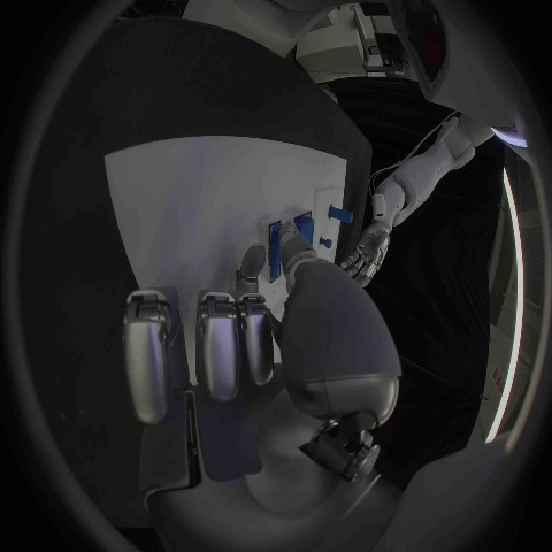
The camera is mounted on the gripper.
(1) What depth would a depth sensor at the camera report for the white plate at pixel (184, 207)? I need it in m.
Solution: 0.098 metres.
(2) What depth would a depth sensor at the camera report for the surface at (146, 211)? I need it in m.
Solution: 0.078 metres.
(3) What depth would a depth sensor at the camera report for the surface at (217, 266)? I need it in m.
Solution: 0.133 metres.
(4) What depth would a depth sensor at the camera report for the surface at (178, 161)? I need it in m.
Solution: 0.084 metres.
